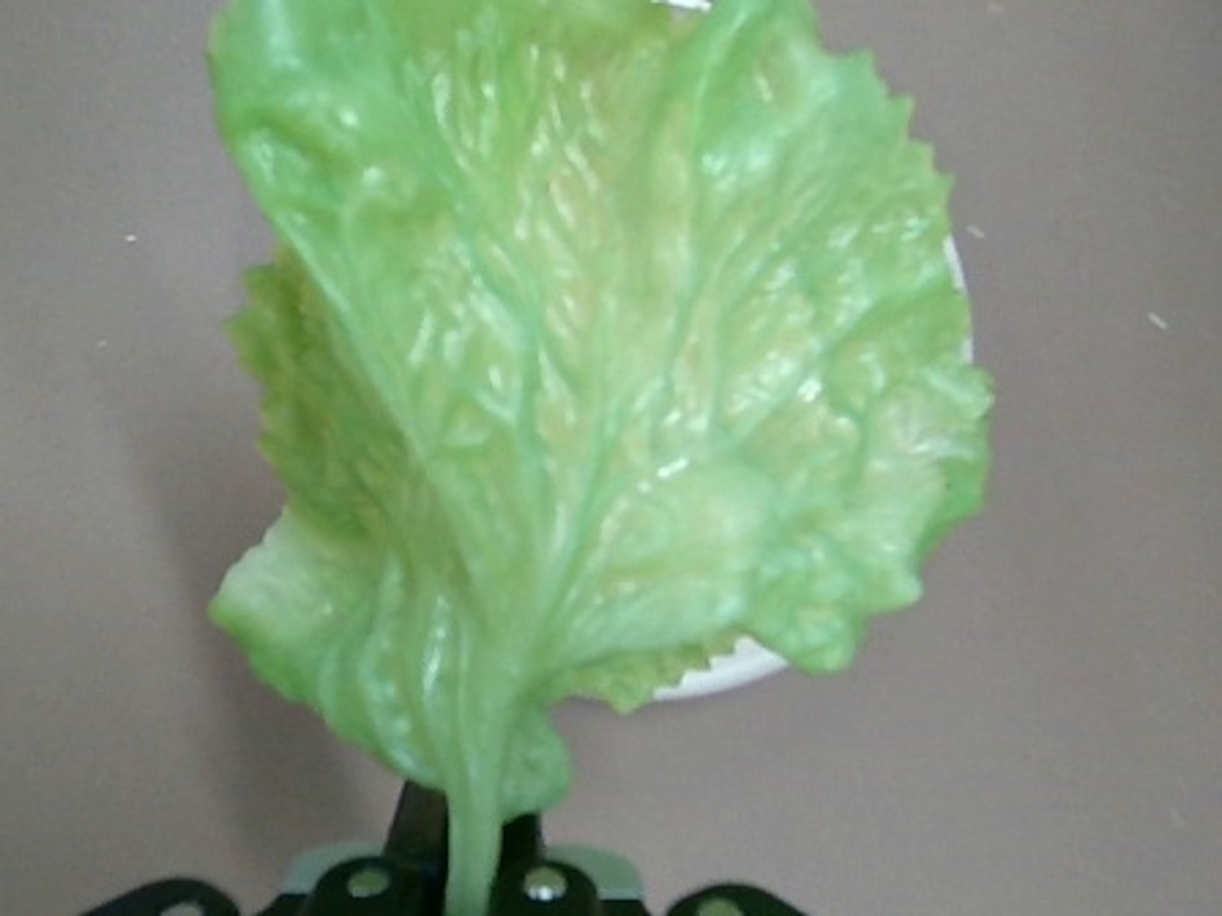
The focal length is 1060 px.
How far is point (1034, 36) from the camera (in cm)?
36.2
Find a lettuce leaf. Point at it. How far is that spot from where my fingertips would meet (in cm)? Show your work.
Where the fingertips would meet: at (483, 807), depth ≈ 16.4 cm
Lettuce leaf: at (605, 329), depth ≈ 12.6 cm
Ahead = object depth − fingertip depth = 12.6 − 16.4 = -3.8 cm
Right of the fingertips ≈ 1.7 cm
Down from the fingertips ≈ -7.1 cm
Distance = √(ahead² + right² + down²) = √((-3.8)² + 1.7² + (-7.1)²) = 8.2 cm
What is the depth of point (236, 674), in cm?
29.4
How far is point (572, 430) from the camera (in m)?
0.127
